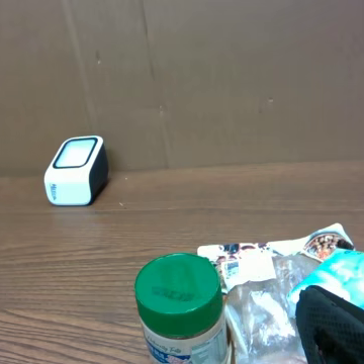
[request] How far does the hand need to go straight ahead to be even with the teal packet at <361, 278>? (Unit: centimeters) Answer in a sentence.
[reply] Counting only the direction the gripper points, the teal packet at <361, 278> is ahead of the jaw tips by 11.4 centimeters.
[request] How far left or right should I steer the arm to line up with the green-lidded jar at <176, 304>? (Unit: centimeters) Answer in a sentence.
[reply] The off-center distance of the green-lidded jar at <176, 304> from the gripper centerline is 2.4 centimeters to the right.
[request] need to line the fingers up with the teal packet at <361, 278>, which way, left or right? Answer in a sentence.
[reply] The lateral correction needed for the teal packet at <361, 278> is to the right.
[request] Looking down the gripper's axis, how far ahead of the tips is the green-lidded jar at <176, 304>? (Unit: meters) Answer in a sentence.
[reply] Counting only the direction the gripper points, the green-lidded jar at <176, 304> is ahead of the jaw tips by 0.099 meters.
